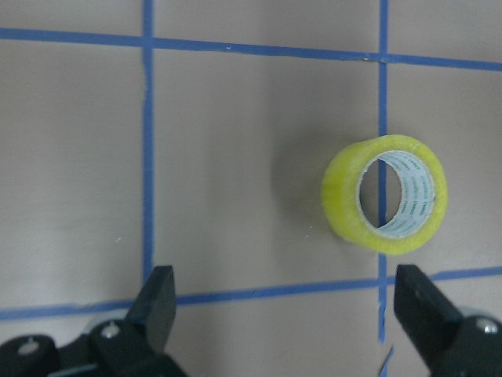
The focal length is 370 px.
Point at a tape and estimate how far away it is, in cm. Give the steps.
Location: (417, 219)
Opposite edges: (325, 212), (445, 180)
Size in pixels = √((445 − 325)² + (212 − 180)²) = 124 px
Real size ≈ 12.1 cm
Depth = focal length × real size ÷ size in pixels = 370 × 12.1 ÷ 124 = 36.1 cm
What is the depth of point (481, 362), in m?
0.083
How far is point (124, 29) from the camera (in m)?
0.338
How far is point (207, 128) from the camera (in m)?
0.354
